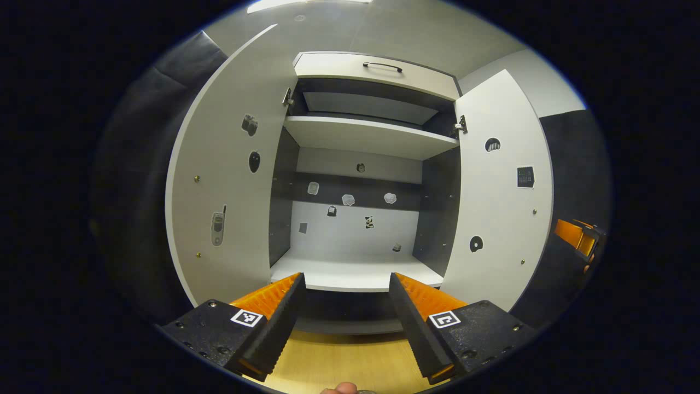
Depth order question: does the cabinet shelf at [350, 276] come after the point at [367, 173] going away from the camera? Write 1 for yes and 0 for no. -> 0
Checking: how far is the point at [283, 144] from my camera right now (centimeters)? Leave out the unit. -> 41.8
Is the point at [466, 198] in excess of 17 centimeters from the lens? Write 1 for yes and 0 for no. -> 1
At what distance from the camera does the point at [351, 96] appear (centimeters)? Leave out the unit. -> 46.0
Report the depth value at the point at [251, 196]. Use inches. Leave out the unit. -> 10.1
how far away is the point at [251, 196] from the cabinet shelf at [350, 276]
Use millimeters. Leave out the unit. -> 317
